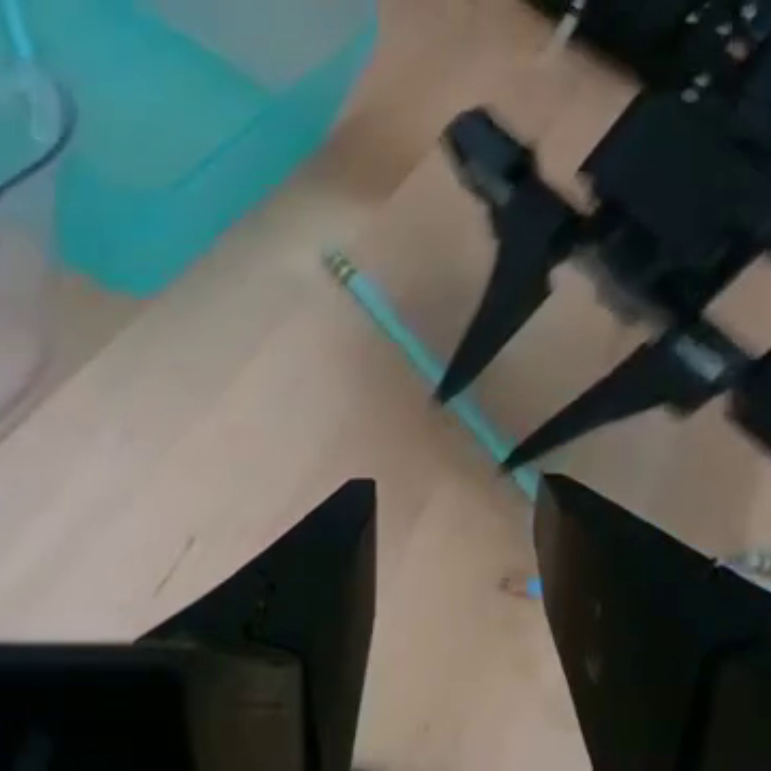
Depth-wise, along the approach, the teal pencil seen at (405,339) lies in front of the fingers by 22 centimeters.
